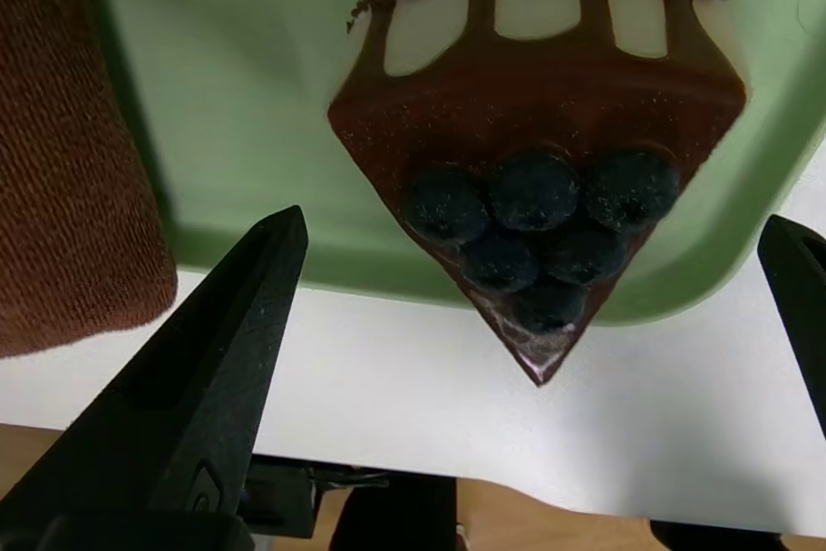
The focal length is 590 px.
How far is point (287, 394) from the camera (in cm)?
23.6
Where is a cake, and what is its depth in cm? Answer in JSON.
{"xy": [535, 138], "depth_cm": 9.7}
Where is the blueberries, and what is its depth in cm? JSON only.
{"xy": [540, 225], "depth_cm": 10.1}
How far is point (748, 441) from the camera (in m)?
0.25
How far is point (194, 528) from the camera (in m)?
0.06
